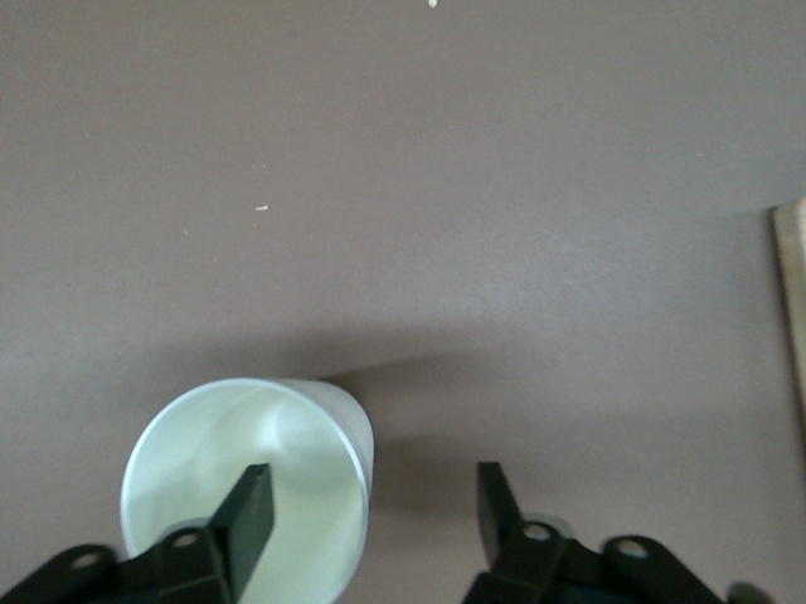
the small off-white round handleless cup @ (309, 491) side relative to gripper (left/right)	Left.
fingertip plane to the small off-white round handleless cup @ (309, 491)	4.2 centimetres.
